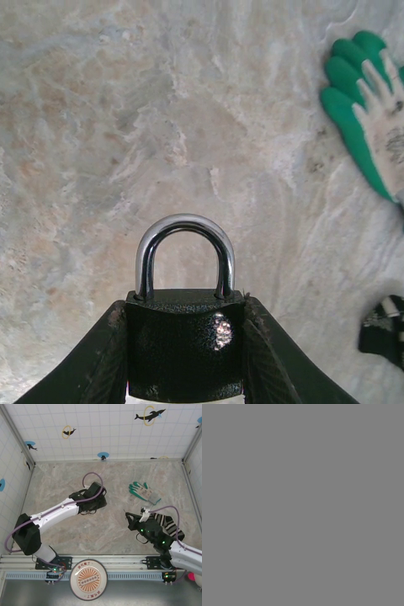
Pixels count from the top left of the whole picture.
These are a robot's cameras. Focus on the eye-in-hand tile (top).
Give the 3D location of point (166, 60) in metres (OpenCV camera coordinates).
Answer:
(-0.026, -0.104, 0.241)

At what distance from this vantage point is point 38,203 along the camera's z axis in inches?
7.86

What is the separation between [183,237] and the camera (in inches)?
9.74

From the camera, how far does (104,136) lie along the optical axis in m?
0.219

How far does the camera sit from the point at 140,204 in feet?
0.759

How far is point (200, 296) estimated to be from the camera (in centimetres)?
9.7

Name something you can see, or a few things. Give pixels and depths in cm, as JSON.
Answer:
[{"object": "black padlock", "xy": [180, 349], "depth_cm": 8.9}]

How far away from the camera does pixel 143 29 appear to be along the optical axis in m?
0.233

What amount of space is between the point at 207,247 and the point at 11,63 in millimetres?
182

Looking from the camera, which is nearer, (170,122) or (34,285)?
(34,285)

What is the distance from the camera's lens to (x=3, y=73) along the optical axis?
0.625 ft

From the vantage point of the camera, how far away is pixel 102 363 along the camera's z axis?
6.4 centimetres

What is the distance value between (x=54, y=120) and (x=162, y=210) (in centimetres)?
9.4

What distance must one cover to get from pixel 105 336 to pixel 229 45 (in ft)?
0.834

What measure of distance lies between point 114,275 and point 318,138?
0.721 feet

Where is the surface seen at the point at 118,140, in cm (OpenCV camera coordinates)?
(-5.8, -4.3, 22.4)

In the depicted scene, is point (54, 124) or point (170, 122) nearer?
point (54, 124)

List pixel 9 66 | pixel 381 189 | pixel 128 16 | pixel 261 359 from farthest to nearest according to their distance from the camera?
pixel 381 189 > pixel 128 16 > pixel 9 66 > pixel 261 359
